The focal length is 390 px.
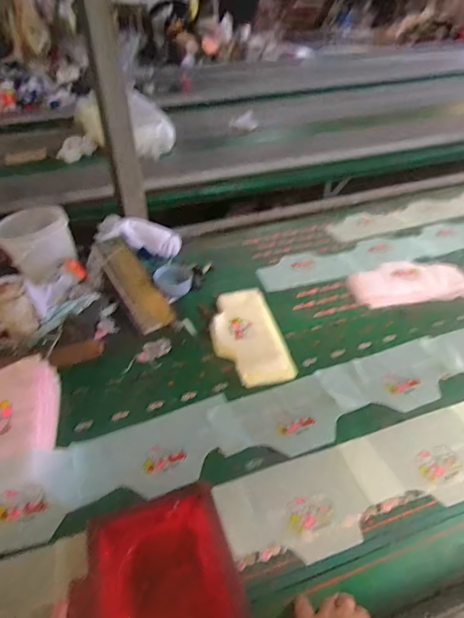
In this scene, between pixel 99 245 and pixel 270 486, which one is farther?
pixel 99 245

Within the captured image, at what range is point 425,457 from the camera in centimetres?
73.5

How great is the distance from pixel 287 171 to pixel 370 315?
4.799 feet

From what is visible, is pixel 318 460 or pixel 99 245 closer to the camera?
pixel 318 460

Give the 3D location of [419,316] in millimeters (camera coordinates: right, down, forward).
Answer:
(509, 23, 1070)

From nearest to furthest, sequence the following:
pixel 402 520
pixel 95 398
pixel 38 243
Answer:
1. pixel 402 520
2. pixel 95 398
3. pixel 38 243

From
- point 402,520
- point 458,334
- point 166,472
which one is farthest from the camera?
point 458,334

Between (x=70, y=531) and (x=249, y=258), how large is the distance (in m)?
0.96

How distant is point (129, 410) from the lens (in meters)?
0.84

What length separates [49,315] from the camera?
1053 mm

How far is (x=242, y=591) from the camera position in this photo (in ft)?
1.80

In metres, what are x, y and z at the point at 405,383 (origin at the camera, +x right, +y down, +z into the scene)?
(0.395, 0.172, 0.887)

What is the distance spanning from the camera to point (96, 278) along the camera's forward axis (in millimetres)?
1169

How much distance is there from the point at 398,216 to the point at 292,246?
0.51 metres

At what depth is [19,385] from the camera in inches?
31.63

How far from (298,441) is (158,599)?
1.204 feet

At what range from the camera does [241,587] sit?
1.806 feet

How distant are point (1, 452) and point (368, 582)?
66.0cm

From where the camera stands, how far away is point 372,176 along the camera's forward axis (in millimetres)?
2444

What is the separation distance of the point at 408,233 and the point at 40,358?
1315 millimetres

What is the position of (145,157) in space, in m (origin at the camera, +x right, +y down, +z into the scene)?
(-0.496, -0.865, 2.228)

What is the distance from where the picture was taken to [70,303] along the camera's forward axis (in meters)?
1.09

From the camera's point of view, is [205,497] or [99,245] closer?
[205,497]
